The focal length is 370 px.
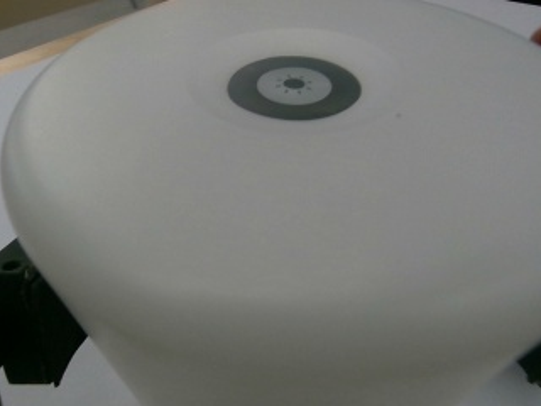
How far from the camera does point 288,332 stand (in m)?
0.043

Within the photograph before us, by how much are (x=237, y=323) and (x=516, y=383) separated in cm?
15.0

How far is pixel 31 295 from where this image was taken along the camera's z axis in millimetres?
66

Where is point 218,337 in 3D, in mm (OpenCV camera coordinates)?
(-6, 16, 43)

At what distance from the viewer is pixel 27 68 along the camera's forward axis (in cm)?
30.8

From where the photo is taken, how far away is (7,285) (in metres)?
0.064

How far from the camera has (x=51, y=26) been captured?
1725 millimetres

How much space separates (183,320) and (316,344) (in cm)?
1.6

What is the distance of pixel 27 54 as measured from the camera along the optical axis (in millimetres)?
358

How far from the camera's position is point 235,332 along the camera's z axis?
4.3 cm

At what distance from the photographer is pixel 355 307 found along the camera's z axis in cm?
4.4

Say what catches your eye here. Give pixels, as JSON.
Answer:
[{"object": "cup", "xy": [284, 222]}, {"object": "grey ring", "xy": [296, 87]}]

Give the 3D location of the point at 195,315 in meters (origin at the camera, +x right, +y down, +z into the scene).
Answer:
(-0.009, 0.014, 0.043)
